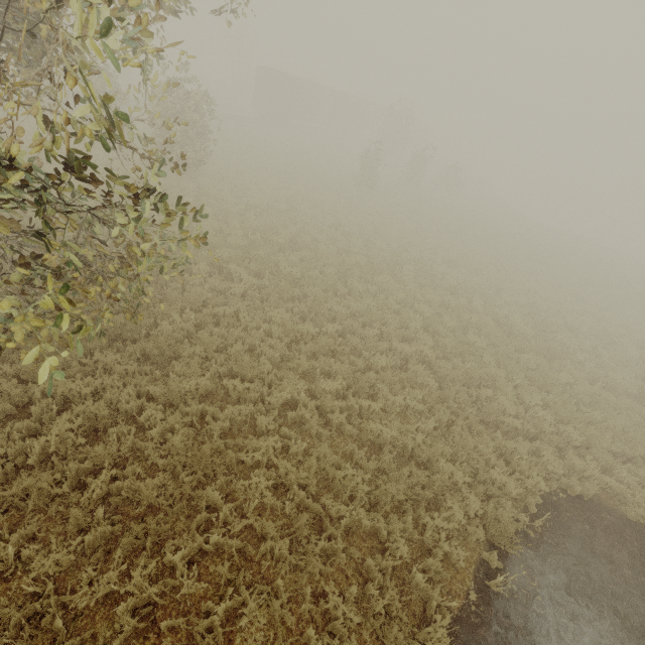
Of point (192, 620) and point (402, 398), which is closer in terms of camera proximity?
point (192, 620)

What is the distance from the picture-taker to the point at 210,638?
3.94m

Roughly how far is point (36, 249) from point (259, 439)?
4746 millimetres

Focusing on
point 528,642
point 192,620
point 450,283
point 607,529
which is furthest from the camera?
point 450,283

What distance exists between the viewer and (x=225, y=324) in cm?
827

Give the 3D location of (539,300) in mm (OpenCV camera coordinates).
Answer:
(10249, -1023, 15219)

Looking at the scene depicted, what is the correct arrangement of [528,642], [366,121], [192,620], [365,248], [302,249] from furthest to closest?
1. [366,121]
2. [365,248]
3. [302,249]
4. [528,642]
5. [192,620]

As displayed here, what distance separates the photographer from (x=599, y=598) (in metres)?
5.86

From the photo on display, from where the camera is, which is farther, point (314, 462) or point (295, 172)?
point (295, 172)

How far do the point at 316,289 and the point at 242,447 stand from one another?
580cm

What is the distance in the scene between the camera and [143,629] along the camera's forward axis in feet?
13.1

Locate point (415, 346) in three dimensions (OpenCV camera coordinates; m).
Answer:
(2.79, 0.71, 9.64)

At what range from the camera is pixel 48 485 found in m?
4.55

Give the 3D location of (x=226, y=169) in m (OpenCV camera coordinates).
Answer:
(-5.65, -8.96, 18.92)

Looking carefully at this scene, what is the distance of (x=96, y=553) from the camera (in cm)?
420

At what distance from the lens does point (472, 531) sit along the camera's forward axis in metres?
5.89

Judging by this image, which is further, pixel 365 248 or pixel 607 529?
pixel 365 248

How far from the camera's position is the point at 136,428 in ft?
19.5

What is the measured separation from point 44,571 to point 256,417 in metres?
3.65

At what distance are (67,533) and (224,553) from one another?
2.19 m
